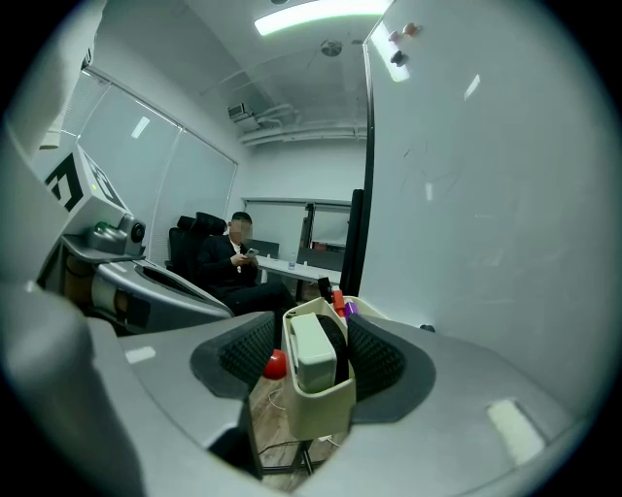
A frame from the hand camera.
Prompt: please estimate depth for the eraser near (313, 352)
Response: About 3.3 inches

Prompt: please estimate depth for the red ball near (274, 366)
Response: About 4.3 inches

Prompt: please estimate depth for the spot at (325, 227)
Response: About 93.1 inches

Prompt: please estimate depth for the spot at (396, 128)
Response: About 5.9 inches

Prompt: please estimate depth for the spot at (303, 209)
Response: About 92.4 inches

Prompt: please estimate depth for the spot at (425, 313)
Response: About 3.8 inches

